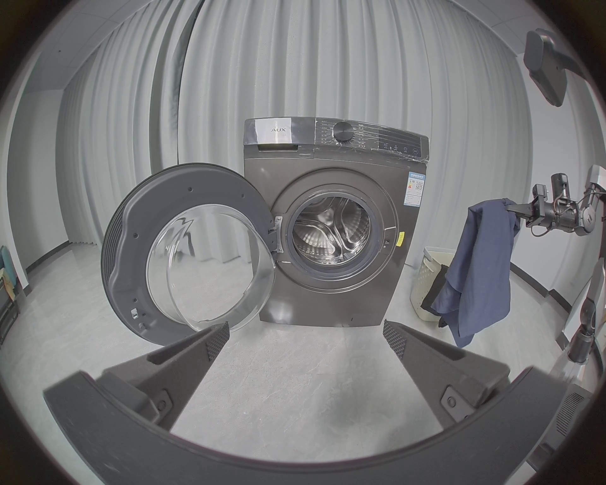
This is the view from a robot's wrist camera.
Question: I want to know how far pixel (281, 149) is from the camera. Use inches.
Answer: 17 inches.

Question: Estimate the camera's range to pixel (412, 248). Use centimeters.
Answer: 120 centimeters.

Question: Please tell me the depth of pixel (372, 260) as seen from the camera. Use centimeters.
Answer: 57 centimeters.

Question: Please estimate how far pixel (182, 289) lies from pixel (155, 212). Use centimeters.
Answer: 16 centimeters.

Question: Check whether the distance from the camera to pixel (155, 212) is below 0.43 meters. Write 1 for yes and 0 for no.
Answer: 1

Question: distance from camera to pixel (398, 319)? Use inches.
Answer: 30 inches.

